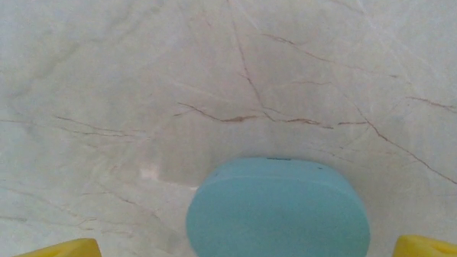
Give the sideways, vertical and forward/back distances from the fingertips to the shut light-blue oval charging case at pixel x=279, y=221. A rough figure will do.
right by 0.01 m, then up by 0.01 m, then forward by 0.00 m
